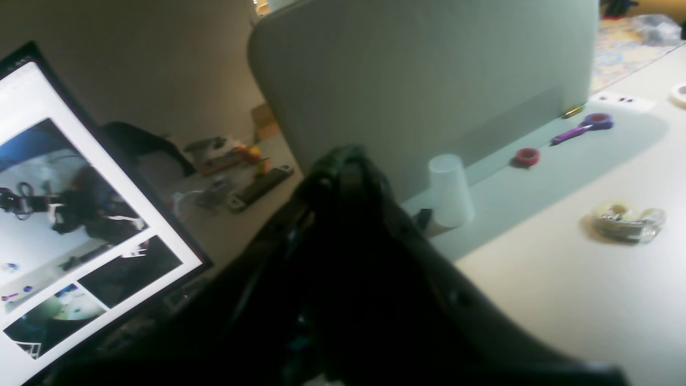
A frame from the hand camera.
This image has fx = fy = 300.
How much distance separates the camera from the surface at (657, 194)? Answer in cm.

51.1 centimetres.

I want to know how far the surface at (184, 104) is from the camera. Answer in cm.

284.3 centimetres.

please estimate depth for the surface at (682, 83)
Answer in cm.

69.7 centimetres.

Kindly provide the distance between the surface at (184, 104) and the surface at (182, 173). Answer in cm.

132.7 centimetres.

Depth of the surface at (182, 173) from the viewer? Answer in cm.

184.2 centimetres.

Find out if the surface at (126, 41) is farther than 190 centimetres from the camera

Yes.

